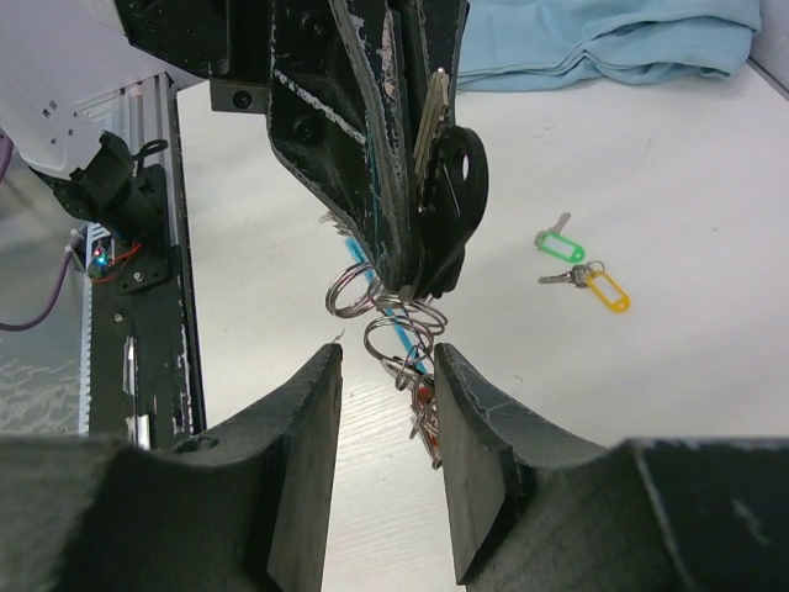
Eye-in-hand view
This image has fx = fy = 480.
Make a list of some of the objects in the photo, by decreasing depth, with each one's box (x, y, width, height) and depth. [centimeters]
1. light blue cloth: [459, 0, 302, 91]; 60.0 cm
2. key with green tag: [534, 213, 52, 51]; 50.2 cm

